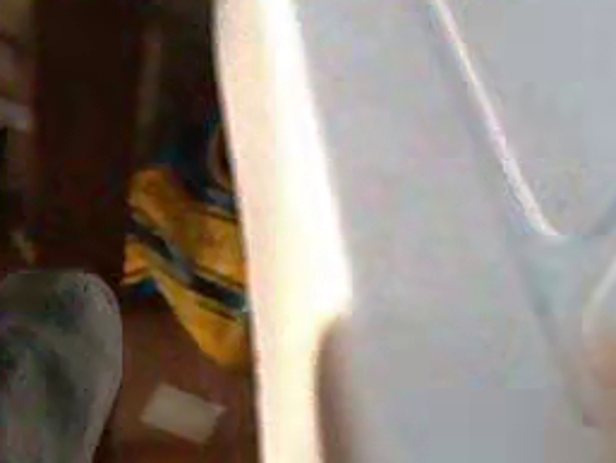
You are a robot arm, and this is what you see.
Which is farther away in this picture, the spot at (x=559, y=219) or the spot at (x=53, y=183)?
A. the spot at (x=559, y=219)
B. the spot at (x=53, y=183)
B
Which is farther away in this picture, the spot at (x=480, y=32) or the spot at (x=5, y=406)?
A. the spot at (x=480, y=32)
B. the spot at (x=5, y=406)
A
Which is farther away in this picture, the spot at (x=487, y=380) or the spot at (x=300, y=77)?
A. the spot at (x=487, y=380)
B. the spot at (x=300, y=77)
B
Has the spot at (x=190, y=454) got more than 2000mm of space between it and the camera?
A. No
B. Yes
A
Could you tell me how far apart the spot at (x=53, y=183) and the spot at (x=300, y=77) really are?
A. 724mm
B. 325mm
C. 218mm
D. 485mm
D
